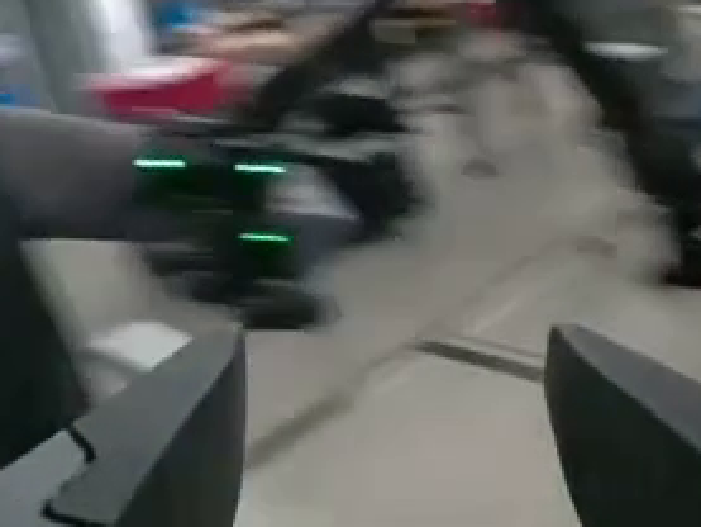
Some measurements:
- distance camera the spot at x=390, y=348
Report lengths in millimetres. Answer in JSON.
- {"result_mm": 2787}
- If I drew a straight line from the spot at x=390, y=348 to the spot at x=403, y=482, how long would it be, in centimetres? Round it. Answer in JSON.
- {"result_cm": 75}
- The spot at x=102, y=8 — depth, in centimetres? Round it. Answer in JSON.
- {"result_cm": 412}
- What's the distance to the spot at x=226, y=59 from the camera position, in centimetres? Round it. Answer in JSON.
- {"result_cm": 334}
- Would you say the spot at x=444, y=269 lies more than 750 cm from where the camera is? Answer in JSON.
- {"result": false}
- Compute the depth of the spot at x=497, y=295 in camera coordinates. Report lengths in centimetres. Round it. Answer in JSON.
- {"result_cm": 296}
